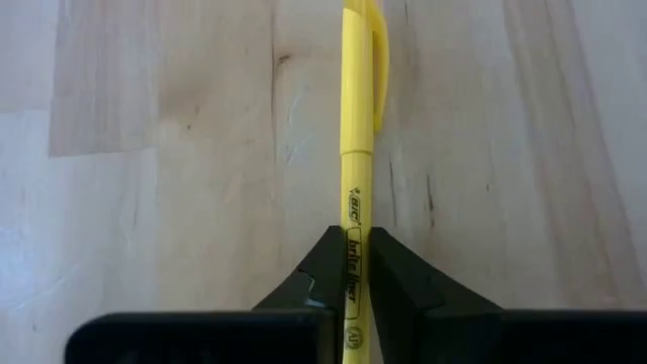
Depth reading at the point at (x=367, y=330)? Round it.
approx. 9 centimeters
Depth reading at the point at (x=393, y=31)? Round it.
approx. 10 centimeters
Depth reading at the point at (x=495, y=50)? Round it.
approx. 10 centimeters
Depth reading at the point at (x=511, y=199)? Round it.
approx. 9 centimeters
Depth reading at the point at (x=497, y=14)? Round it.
approx. 10 centimeters
